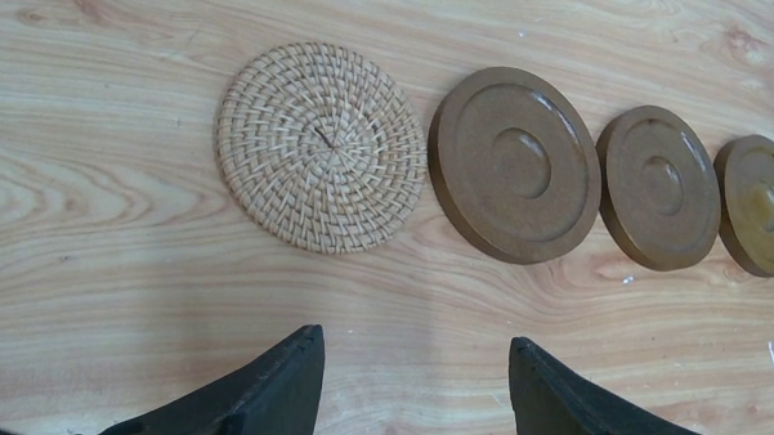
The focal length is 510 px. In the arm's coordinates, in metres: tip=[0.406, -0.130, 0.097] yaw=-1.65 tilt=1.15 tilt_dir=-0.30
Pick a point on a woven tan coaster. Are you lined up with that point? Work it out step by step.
Woven tan coaster: pixel (322, 147)
Spot straight below the gripper: (334, 359)
Error right in the picture ≈ -0.015 m
Error up in the picture ≈ 0.095 m
Picture right, in the arm's axes = (cos(yaw), sin(yaw)) = (cos(-1.65), sin(-1.65)) = (-0.079, -0.997)
Picture up, in the arm's axes = (-sin(yaw), cos(yaw)) = (0.997, -0.079)
Move = error right · picture right + error up · picture up = -0.015 · (-0.079, -0.997) + 0.095 · (0.997, -0.079) = (0.096, 0.007) m
Target = tip + move = (0.406, -0.130) + (0.096, 0.007) = (0.502, -0.123) m
Distance to move = √(0.096² + 0.007²) = 0.096 m
Lined up (within 0.02 m)? 0.096 ≥ 0.02, so no
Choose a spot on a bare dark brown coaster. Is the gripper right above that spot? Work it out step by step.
Bare dark brown coaster: pixel (765, 218)
Spot straight below the gripper: (334, 359)
Error right in the picture ≈ 0.325 m
Error up in the picture ≈ 0.122 m
Picture right, in the arm's axes = (cos(yaw), sin(yaw)) = (cos(-1.65), sin(-1.65)) = (-0.079, -0.997)
Picture up, in the arm's axes = (-sin(yaw), cos(yaw)) = (0.997, -0.079)
Move = error right · picture right + error up · picture up = 0.325 · (-0.079, -0.997) + 0.122 · (0.997, -0.079) = (0.096, -0.334) m
Target = tip + move = (0.406, -0.130) + (0.096, -0.334) = (0.502, -0.464) m
Distance to move = √(0.096² + (-0.334)²) = 0.348 m
Lined up (within 0.02 m)? 0.348 ≥ 0.02, so no
